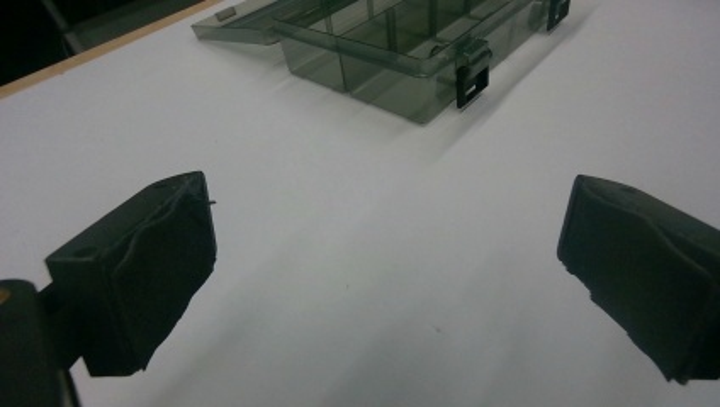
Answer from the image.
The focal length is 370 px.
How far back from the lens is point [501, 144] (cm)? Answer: 19.5 cm.
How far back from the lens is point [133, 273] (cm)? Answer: 6.4 cm.
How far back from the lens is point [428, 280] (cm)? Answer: 14.6 cm.
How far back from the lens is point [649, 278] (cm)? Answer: 6.8 cm.
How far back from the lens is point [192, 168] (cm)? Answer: 21.6 cm.
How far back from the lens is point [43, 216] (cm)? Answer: 20.4 cm.
